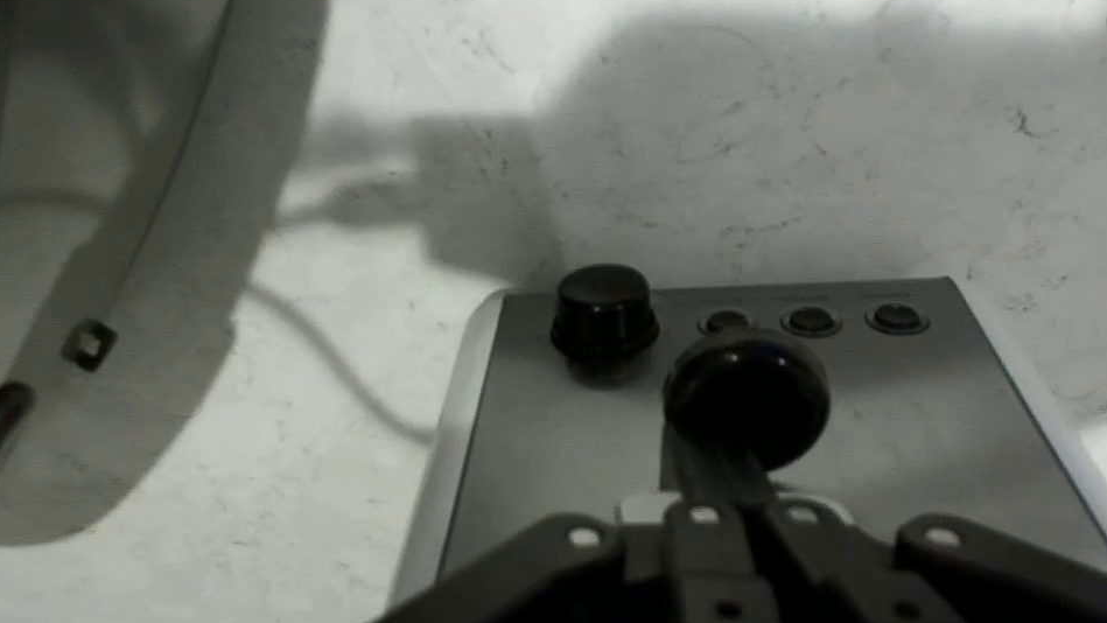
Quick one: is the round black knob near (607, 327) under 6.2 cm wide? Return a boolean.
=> true
